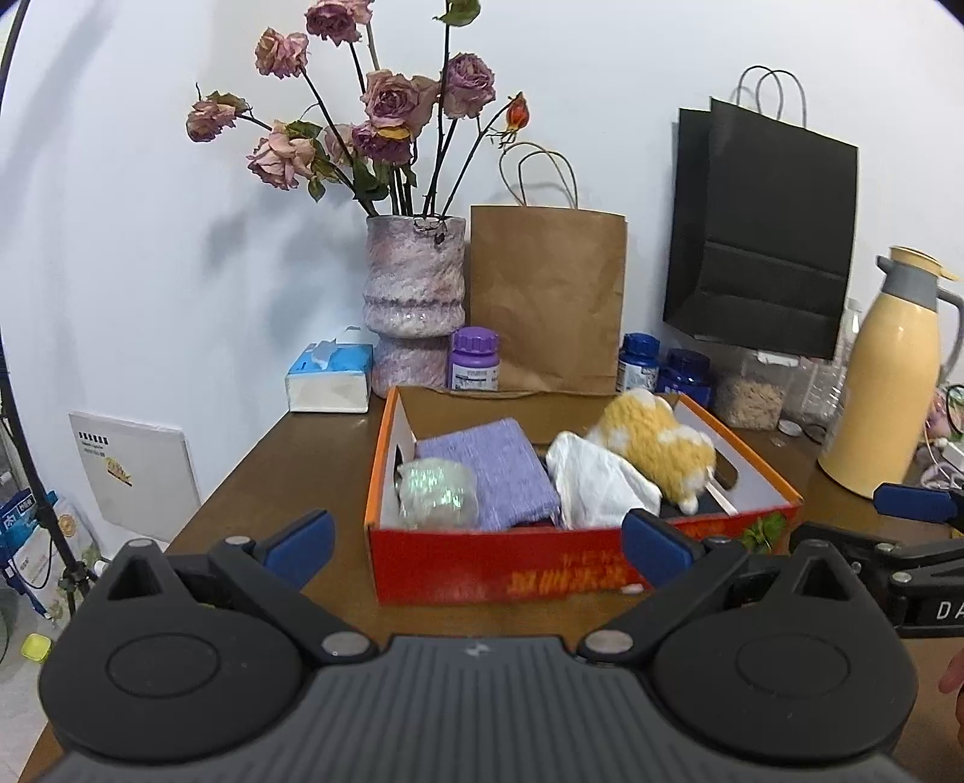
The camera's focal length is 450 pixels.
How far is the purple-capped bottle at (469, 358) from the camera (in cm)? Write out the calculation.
Physical span ≈ 6.3 cm
Edge pixels: (449, 358), (499, 358)
Span in pixels = 499 - 449 = 50 px
Distance from the camera = focal length × physical span / span in pixels = 450 × 6.3 / 50 = 56.7 cm
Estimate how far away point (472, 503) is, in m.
0.311
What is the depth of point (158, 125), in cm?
53.5
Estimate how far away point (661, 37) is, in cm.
46.0
